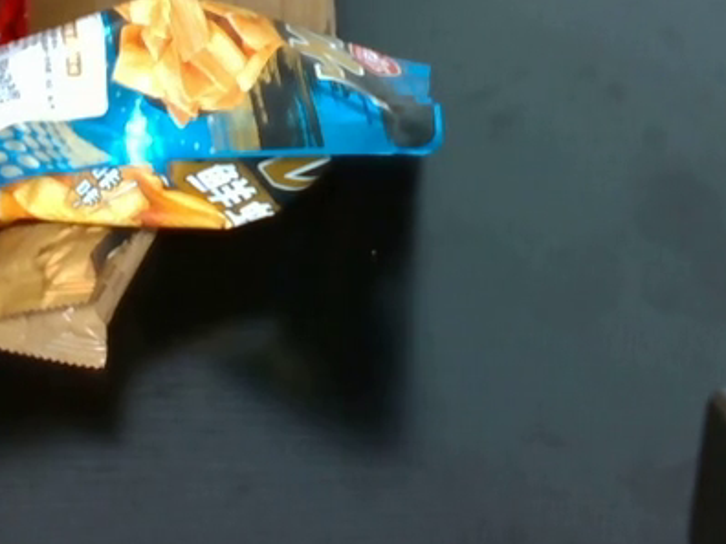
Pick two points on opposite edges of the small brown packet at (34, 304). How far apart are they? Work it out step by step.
Physical size ≈ 4.4 cm
Opposite edges: (24, 353), (51, 224)
Size in pixels = √((51 − 24)² + (353 − 224)²) = 132 px
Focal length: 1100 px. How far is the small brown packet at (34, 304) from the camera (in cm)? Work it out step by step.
Depth = focal length × physical size ÷ size in pixels = 1100 × 4.4 ÷ 132 = 36.7 cm
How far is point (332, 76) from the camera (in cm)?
34.5
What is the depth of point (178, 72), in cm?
34.1
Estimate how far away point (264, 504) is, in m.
0.34
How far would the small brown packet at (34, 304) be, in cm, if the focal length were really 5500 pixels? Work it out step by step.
Depth = focal length × physical size ÷ size in pixels = 5500 × 4.4 ÷ 132 = 183.3 cm
